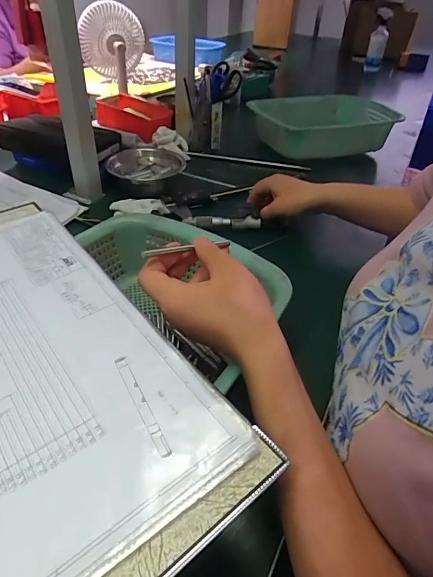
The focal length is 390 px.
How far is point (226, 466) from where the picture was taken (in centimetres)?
20.6

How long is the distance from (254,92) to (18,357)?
46.28 inches

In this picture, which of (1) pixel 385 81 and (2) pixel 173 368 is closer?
(2) pixel 173 368

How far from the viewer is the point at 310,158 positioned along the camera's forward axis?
766 mm

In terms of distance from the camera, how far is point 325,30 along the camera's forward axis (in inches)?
77.94

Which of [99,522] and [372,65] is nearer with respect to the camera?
[99,522]

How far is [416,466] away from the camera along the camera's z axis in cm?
20.2

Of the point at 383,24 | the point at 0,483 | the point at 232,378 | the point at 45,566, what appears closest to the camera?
the point at 45,566

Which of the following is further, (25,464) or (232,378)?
(232,378)

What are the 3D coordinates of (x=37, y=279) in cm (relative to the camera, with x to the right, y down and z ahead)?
(-14.1, -0.7, 30.9)

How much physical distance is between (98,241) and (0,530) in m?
0.285

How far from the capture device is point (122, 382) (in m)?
0.242

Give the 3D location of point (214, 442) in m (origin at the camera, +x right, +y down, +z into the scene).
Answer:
(-0.001, 0.084, 0.214)

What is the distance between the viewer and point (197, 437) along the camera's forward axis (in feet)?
0.707

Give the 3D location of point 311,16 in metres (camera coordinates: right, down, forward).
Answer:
(0.453, -1.298, 1.872)

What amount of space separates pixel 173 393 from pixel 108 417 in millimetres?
39

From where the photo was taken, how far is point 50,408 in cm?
22.5

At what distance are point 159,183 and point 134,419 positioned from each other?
0.456 m

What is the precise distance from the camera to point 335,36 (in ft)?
6.649

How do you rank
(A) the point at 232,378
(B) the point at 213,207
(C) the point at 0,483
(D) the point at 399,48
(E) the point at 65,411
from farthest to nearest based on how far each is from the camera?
1. (D) the point at 399,48
2. (B) the point at 213,207
3. (A) the point at 232,378
4. (E) the point at 65,411
5. (C) the point at 0,483

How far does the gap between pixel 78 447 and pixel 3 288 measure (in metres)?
0.151

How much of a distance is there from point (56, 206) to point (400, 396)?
533 millimetres

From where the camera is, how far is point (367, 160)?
32.16 inches
